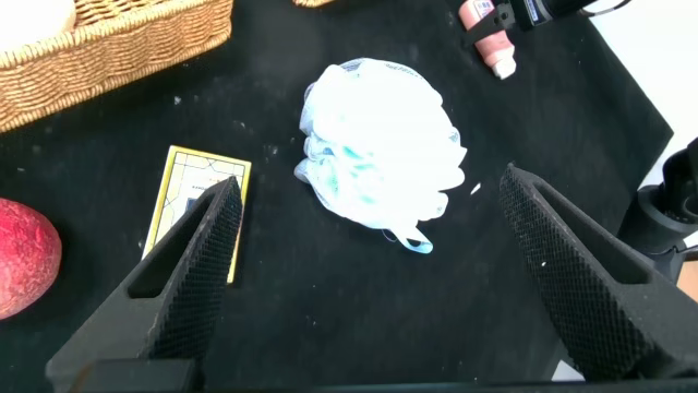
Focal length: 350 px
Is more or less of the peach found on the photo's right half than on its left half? Less.
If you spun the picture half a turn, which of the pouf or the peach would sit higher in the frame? The peach.
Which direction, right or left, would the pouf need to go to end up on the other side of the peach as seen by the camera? Left.
